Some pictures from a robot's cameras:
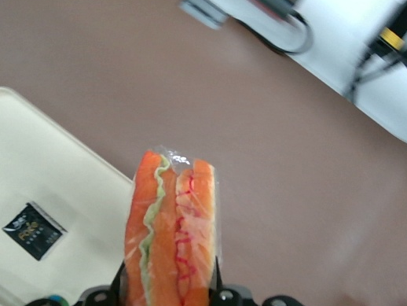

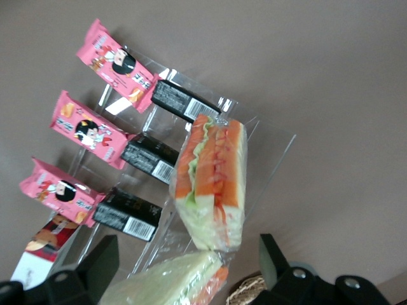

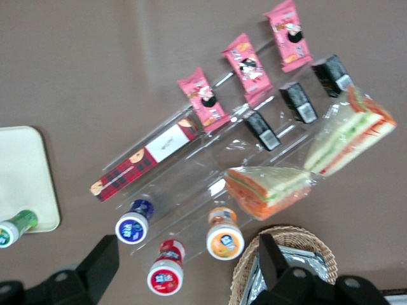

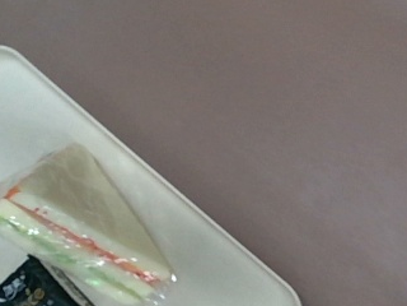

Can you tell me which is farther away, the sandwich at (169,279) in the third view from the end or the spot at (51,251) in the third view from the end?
the spot at (51,251) in the third view from the end
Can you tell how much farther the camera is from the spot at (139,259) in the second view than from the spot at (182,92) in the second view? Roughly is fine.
approx. 20 centimetres
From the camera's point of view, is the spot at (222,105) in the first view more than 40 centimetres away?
yep
